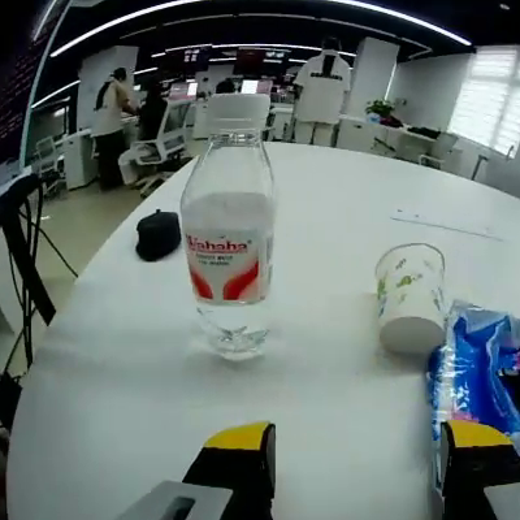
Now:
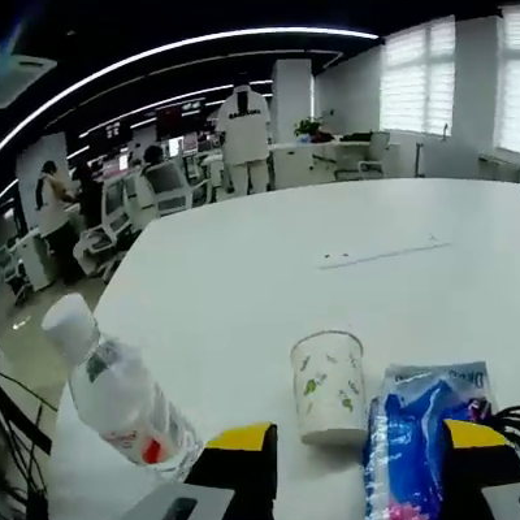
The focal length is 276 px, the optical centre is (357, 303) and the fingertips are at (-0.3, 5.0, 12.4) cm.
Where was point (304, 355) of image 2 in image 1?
[400, 258]
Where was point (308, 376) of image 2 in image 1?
[404, 273]
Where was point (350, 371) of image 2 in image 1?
[440, 280]
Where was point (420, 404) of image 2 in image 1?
[484, 333]
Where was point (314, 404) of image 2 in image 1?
[408, 295]
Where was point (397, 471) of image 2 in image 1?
[462, 384]
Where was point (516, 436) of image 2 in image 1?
out of view
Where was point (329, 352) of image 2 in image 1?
[425, 259]
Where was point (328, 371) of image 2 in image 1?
[423, 272]
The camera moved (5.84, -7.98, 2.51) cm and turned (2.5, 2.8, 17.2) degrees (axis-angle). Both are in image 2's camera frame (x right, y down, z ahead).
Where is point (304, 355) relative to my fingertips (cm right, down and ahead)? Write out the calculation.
Match in image 1: (400, 258)
Lens distortion: small
Without the rotation = (400, 258) rotated by (-2.5, -2.8, -17.2) degrees = (373, 262)
Disparity in y = 262 - 355 = -93 px
Pixels from centre = 262 - 303 = -41 px
Depth = (focal length * move down - pixels from centre * move ahead) / disparity = (276 * (-7.98) - (-41) * 2.51) / (-93) = (-2202.48 - (-102.91)) / (-93) = -2099.57 / (-93) = 22.6 cm
Right of the camera: about -4.5 cm
Down from the camera: about 4.4 cm
Offset = (right, down, depth) - fingertips = (-4.5, 4.4, 22.6) - (-0.3, 5.0, 12.4) = (-4.2, -0.6, 10.2) cm
Between the fingers? no
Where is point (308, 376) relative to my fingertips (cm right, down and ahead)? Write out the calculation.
Match in image 1: (404, 273)
Lens distortion: small
Without the rotation = (404, 273) rotated by (-2.5, -2.8, -17.2) degrees = (381, 275)
Disparity in y = 275 - 376 = -101 px
Pixels from centre = 275 - 303 = -28 px
Depth = (focal length * move down - pixels from centre * move ahead) / disparity = (276 * (-7.98) - (-28) * 2.51) / (-101) = (-2202.48 - (-70.28)) / (-101) = -2132.2 / (-101) = 21.1 cm
Right of the camera: about -3.9 cm
Down from the camera: about 5.8 cm
Offset = (right, down, depth) - fingertips = (-3.9, 5.8, 21.1) - (-0.3, 5.0, 12.4) = (-3.6, 0.8, 8.7) cm
Between the fingers? no
